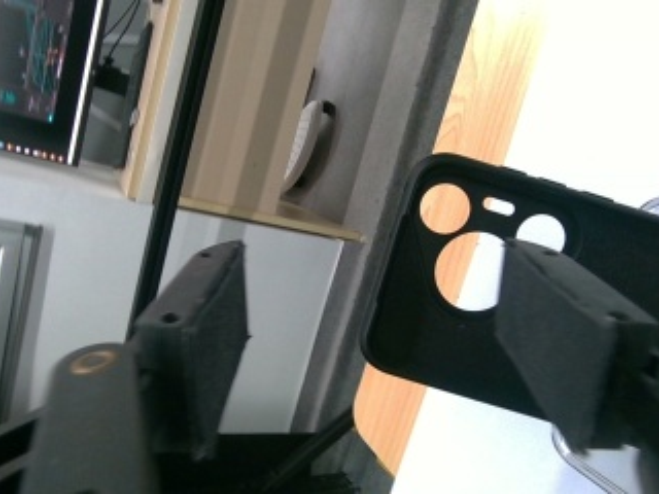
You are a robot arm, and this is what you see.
> Compare the depth of the spot at pixel <9, 400> and the spot at pixel <563, 91>; which is closer to the camera? Answer in a sentence.
The spot at pixel <563, 91> is nearer.
> Find the distance between the spot at pixel <355, 91> and the camera. Tell me briefly.
1724 millimetres.
> Please tell me the depth of the spot at pixel <231, 134> as seen from the camera. Answer in a sentence.
I'd estimate 1244 millimetres.
> the depth at the spot at pixel <122, 219>? Tell me briefly.
Maybe 1130 millimetres.
> Which is the more distant of the spot at pixel <495, 44> and the spot at pixel <499, 433>? Tell me briefly.
the spot at pixel <495, 44>
